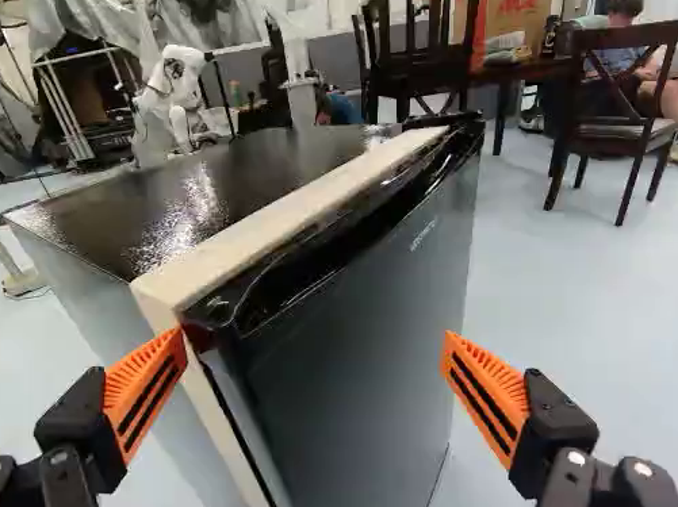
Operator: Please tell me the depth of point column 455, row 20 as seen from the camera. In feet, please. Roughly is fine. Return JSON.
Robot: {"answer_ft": 7}
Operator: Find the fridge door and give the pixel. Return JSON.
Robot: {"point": [379, 335]}
